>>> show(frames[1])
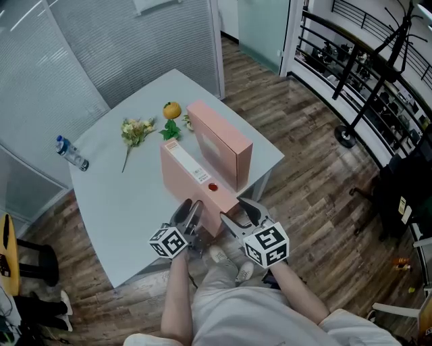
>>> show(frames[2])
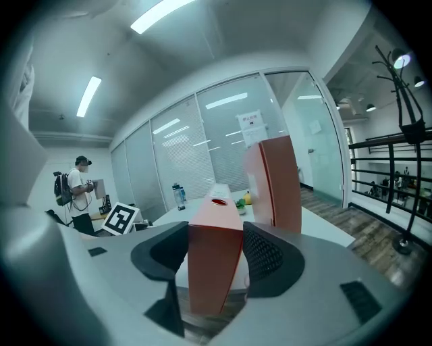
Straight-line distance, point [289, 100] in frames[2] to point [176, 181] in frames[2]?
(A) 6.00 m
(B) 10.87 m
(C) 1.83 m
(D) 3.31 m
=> D
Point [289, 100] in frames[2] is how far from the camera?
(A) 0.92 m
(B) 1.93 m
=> B
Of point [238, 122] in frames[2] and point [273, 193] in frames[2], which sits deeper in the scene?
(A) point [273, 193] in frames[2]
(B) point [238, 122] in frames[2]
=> B
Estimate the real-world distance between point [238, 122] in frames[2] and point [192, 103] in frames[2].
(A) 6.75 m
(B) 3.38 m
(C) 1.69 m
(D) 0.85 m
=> D
